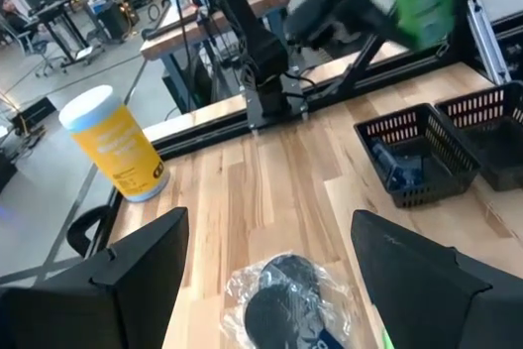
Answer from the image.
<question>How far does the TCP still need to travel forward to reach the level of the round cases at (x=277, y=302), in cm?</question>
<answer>20.5 cm</answer>
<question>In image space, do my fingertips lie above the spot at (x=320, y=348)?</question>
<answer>Yes</answer>
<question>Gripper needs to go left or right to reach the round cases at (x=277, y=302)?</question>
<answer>Right</answer>
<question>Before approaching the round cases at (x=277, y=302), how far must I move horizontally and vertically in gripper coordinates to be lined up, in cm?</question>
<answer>Right 3.1 cm; down 21.5 cm</answer>
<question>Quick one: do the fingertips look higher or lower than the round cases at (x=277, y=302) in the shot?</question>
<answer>Higher</answer>
